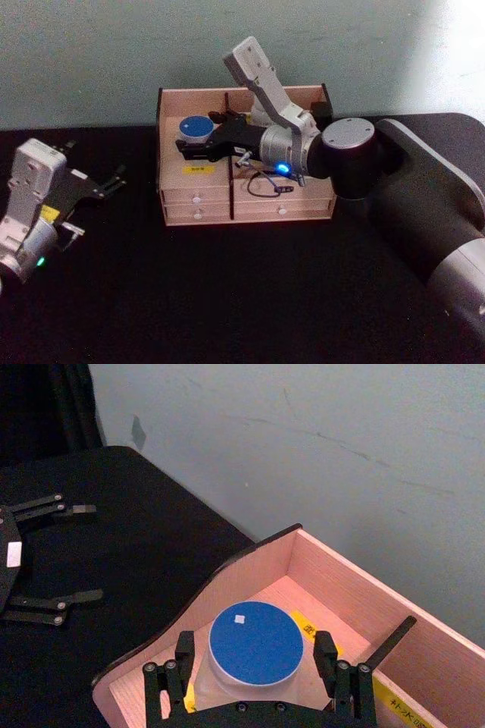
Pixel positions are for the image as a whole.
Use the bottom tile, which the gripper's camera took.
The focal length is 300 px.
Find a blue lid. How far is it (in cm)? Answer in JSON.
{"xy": [255, 642], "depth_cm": 14.8}
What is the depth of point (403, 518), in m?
0.27
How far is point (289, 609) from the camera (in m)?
0.26
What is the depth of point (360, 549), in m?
0.32
